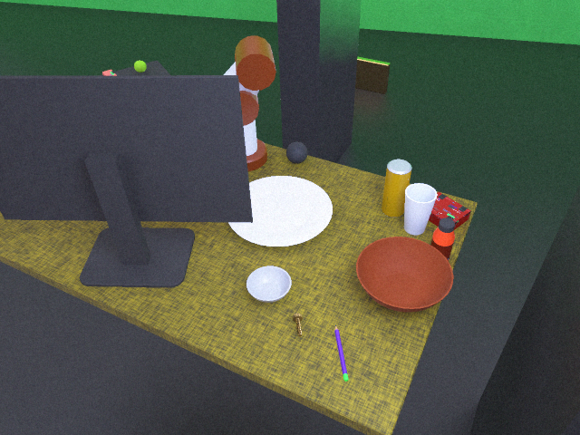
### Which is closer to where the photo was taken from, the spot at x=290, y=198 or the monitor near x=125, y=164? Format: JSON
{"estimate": "monitor near x=125, y=164"}

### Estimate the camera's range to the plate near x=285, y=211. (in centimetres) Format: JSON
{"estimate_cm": 119.6}

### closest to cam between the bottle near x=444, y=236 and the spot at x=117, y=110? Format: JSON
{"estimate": "spot at x=117, y=110"}

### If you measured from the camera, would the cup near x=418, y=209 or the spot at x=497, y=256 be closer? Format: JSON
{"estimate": "cup near x=418, y=209"}

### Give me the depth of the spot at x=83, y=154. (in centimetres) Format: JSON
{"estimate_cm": 91.6}

